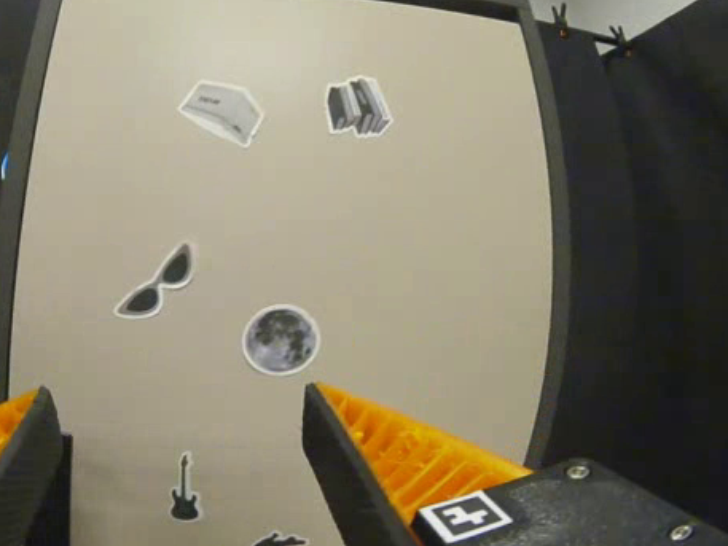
Is point column 421, row 328 further away from the camera than point column 483, row 508? Answer yes or no.
yes
In the actual world, point column 606, row 293 is how far from point column 421, row 328? No need to be exact.
The segment joining point column 606, row 293 and point column 421, row 328 has a length of 80 cm.
Give me the range from the camera to point column 356, row 153. No need to be exact.
Along the camera's viewing axis, point column 356, row 153 is 27 cm out.
